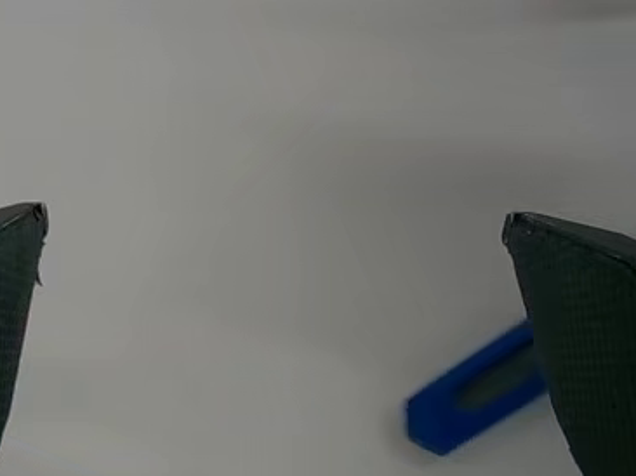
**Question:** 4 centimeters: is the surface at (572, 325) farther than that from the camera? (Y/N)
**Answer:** Y

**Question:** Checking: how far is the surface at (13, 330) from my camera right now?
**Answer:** 8.4 centimeters

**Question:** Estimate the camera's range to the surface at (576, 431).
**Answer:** 9.0 centimeters

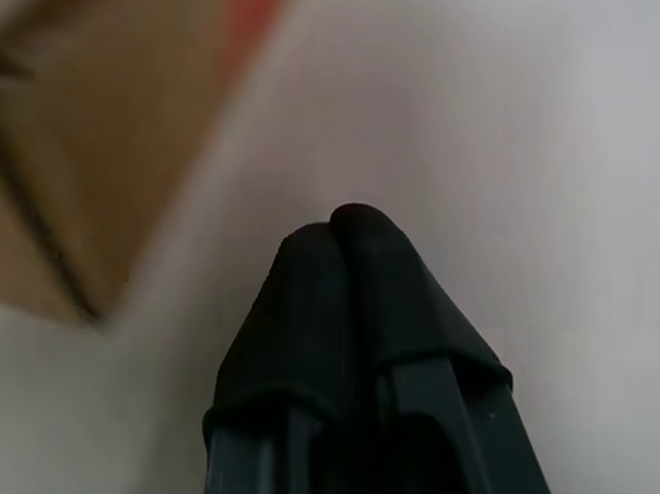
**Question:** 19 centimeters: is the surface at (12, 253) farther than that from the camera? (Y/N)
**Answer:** N

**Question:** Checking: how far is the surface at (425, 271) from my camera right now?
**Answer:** 7.4 centimeters

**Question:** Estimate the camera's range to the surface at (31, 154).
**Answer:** 6.2 centimeters

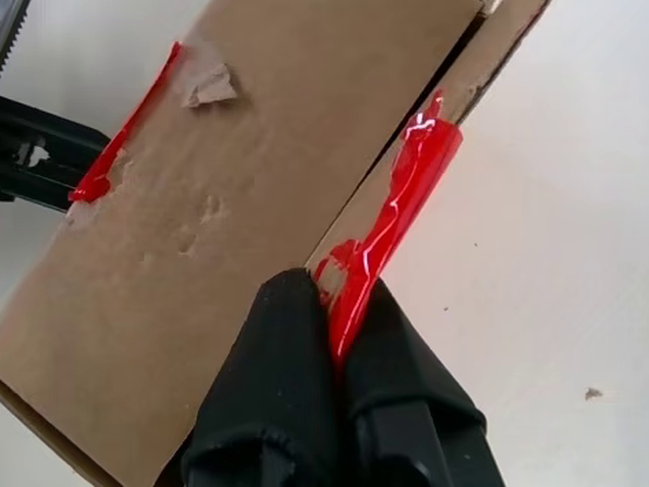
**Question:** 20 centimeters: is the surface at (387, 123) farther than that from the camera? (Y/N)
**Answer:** N

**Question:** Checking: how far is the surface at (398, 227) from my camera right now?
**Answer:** 6.8 centimeters

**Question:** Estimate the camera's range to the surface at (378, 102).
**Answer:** 11.9 centimeters

